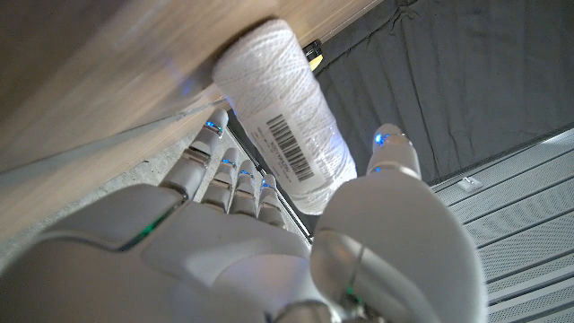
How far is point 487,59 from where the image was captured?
2.609ft

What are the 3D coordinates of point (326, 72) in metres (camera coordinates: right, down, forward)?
(0.174, -0.352, 0.804)

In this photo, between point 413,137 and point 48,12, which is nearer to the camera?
point 48,12

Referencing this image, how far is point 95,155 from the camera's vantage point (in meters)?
0.123

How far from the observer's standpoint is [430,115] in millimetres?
894

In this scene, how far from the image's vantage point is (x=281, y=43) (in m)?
0.094

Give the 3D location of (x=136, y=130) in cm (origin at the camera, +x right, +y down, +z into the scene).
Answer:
(-9.3, -2.1, 12.6)

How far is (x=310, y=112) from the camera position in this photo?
10.3 cm

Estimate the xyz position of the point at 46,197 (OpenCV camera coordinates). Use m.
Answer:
(-0.175, 0.021, 0.146)

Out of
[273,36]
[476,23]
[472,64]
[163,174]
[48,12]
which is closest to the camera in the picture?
[48,12]

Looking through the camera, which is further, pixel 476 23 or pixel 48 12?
pixel 476 23

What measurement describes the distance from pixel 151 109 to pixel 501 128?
52.70 inches

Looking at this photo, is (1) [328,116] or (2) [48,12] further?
(1) [328,116]

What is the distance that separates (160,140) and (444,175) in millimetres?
1244

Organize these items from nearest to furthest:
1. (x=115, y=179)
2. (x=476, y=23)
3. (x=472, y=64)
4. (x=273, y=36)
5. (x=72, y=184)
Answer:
(x=273, y=36), (x=72, y=184), (x=115, y=179), (x=476, y=23), (x=472, y=64)

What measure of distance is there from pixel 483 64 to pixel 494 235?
46.89 inches

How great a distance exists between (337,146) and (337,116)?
2.729 feet

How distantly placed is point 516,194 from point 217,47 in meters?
2.286

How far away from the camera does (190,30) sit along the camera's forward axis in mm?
62

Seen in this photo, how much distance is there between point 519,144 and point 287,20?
1.365m

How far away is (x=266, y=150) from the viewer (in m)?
0.111

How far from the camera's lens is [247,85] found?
0.096 meters

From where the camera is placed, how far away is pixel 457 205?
5.498 ft
